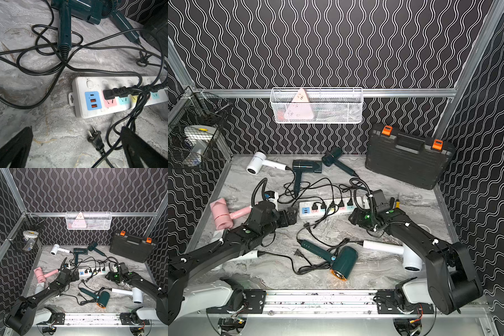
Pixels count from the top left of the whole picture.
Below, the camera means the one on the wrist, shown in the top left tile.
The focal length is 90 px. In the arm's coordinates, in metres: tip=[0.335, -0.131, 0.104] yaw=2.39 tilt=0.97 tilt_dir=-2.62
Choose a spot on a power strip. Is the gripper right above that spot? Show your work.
Power strip: pixel (104, 110)
Where the gripper would land: (57, 129)
Error right in the picture ≈ 0.086 m
Error up in the picture ≈ 0.032 m
Picture right, in the arm's axes = (cos(yaw), sin(yaw)) = (cos(2.39), sin(2.39)) = (-0.731, 0.683)
Picture up, in the arm's axes = (-sin(yaw), cos(yaw)) = (-0.683, -0.731)
Move = error right × picture right + error up × picture up = 0.086 × (-0.731, 0.683) + 0.032 × (-0.683, -0.731) = (-0.085, 0.035) m
Goal = tip + move = (0.335, -0.131) + (-0.085, 0.035) = (0.250, -0.096) m
Length of the move = √((-0.085)² + 0.035²) = 0.092 m
Lined up (within 0.02 m)? 0.092 ≥ 0.02, so no
